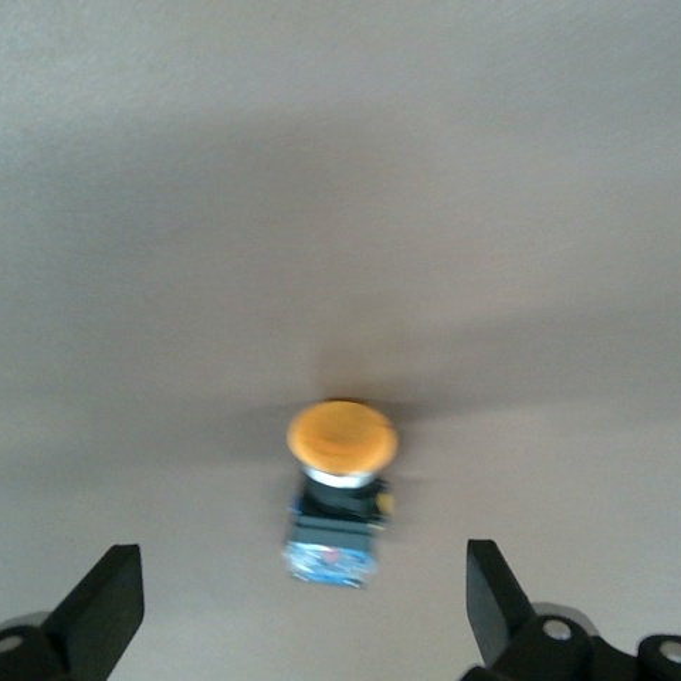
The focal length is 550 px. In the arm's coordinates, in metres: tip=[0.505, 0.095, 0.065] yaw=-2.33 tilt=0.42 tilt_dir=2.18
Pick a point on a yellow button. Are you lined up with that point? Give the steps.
Yellow button: pixel (339, 436)
Where the gripper would land: (323, 458)
Error right in the picture ≈ 0.005 m
Error up in the picture ≈ 0.005 m
Picture right, in the arm's axes = (cos(yaw), sin(yaw)) = (cos(-2.33), sin(-2.33)) = (-0.688, -0.725)
Picture up, in the arm's axes = (-sin(yaw), cos(yaw)) = (0.725, -0.688)
Move = error right × picture right + error up × picture up = 0.005 × (-0.688, -0.725) + 0.005 × (0.725, -0.688) = (0.000, -0.007) m
Goal = tip + move = (0.505, 0.095) + (0.000, -0.007) = (0.505, 0.088) m
Length of the move = √(0.000² + (-0.007)²) = 0.007 m
Lined up (within 0.02 m)? 0.007 < 0.02, so yes
